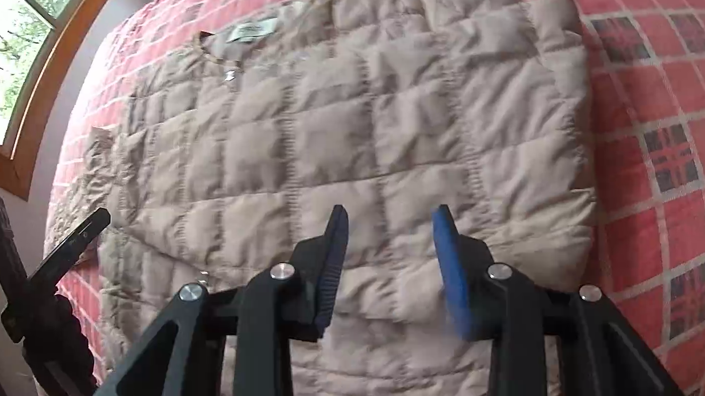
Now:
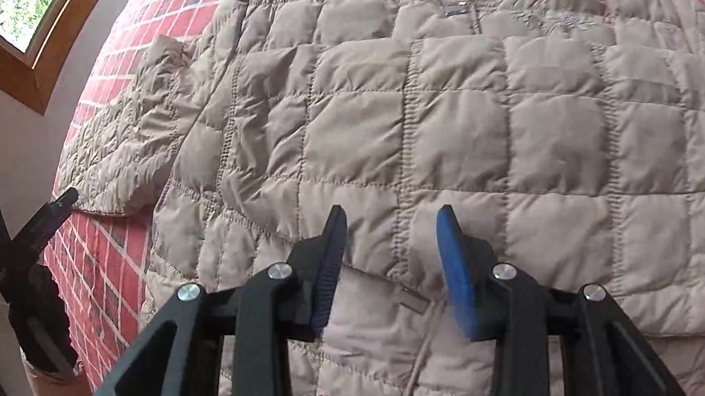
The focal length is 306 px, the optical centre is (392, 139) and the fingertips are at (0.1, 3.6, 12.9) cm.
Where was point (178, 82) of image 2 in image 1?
[103, 160]
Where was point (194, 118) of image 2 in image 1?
[112, 182]
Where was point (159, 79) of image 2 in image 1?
[93, 159]
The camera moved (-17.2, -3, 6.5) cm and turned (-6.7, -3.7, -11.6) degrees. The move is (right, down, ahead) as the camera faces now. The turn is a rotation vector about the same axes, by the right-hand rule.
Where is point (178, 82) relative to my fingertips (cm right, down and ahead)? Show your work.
Same point in image 1: (103, 160)
Lens distortion: too large to triangulate
Depth by eye: about 23.1 cm
Right of the camera: about -20.1 cm
Down from the camera: about -5.4 cm
Offset = (right, down, depth) - fingertips = (-20.1, -5.4, 23.1) - (0.1, 3.6, 12.9) = (-20.2, -9.0, 10.2) cm
Between the fingers? no
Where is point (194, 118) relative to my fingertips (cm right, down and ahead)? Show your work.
Same point in image 1: (112, 182)
Lens distortion: too large to triangulate
Depth by eye: about 21.4 cm
Right of the camera: about -16.4 cm
Down from the camera: about -1.8 cm
Offset = (right, down, depth) - fingertips = (-16.4, -1.8, 21.4) - (0.1, 3.6, 12.9) = (-16.5, -5.4, 8.5) cm
Between the fingers? no
